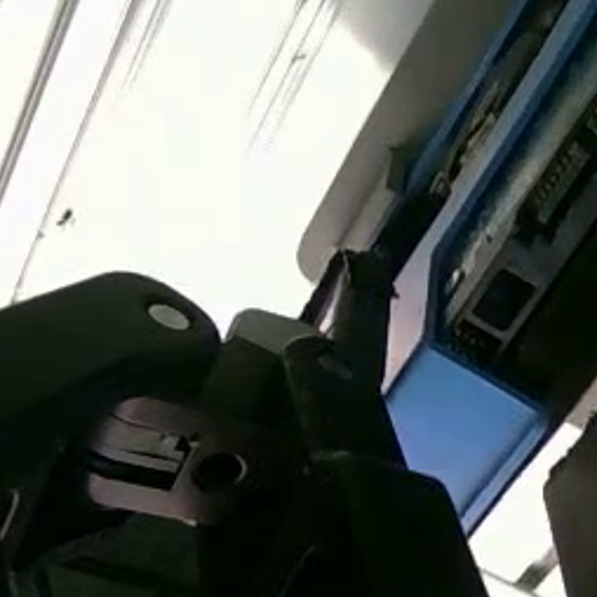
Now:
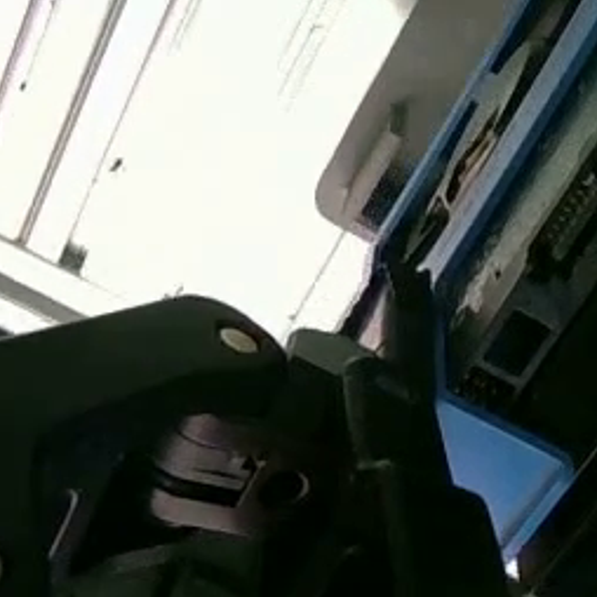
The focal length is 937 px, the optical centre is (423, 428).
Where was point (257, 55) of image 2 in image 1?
[228, 90]
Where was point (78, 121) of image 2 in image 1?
[17, 167]
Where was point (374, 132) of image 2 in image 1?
[368, 182]
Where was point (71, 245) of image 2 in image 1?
hidden
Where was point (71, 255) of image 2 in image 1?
hidden
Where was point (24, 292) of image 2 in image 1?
out of view
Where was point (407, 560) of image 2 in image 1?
on the gripper
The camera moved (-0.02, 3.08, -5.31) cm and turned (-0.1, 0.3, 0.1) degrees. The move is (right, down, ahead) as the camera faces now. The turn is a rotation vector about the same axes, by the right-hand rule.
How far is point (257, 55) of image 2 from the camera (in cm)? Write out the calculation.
In image 1: (228, 90)
Lens distortion: small
Without the rotation = (228, 90) rotated by (0.1, -0.3, -0.1) degrees = (222, 88)
Disparity in x = 222 - 257 = -35 px
Pixels from centre = 222 - 423 = -201 px
Depth = (focal length × move right - pixels from centre × move ahead) / disparity = (937 × (-0.02) - (-201) × (-5.31)) / (-35) = (-18.74 - 1067.31) / (-35) = -1086.05 / (-35) = 31.0 cm
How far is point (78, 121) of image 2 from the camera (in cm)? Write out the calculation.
In image 1: (17, 167)
Lens distortion: small
Without the rotation = (17, 167) rotated by (0.1, -0.3, -0.1) degrees = (11, 165)
Disparity in x = 11 - 78 = -67 px
Pixels from centre = 11 - 423 = -412 px
Depth = (focal length × move right - pixels from centre × move ahead) / disparity = (937 × (-0.02) - (-412) × (-5.31)) / (-67) = (-18.74 - 2187.72) / (-67) = -2206.46 / (-67) = 32.9 cm
